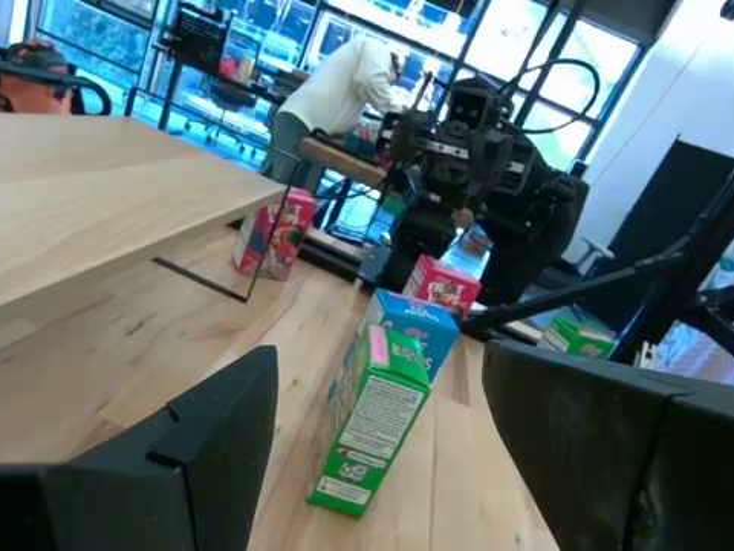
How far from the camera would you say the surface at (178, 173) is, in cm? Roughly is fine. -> Maybe 42 centimetres.
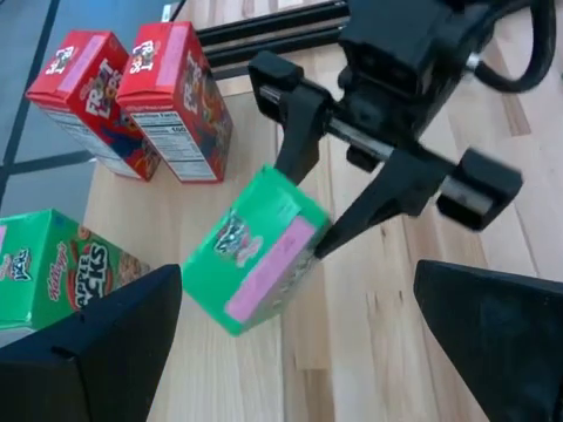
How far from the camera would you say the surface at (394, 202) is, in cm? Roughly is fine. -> Maybe 23 centimetres.
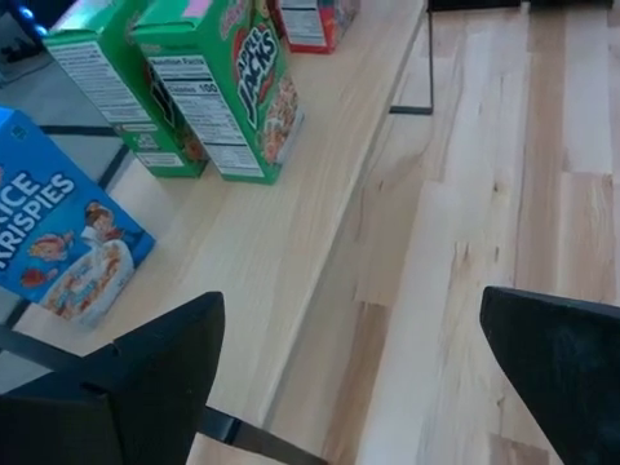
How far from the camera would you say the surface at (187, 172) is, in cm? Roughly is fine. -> Maybe 32 centimetres.
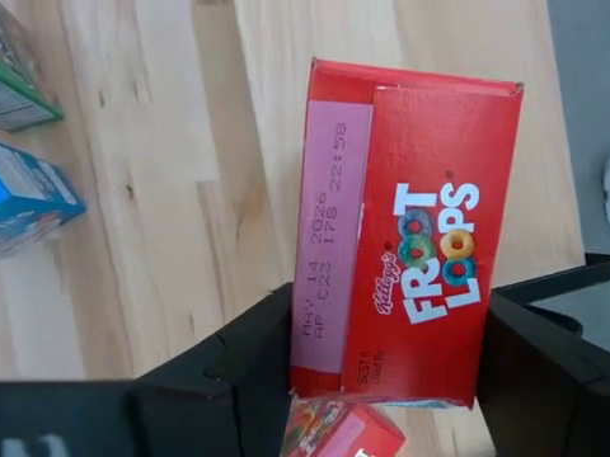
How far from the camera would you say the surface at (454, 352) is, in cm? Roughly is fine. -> Maybe 9 centimetres.
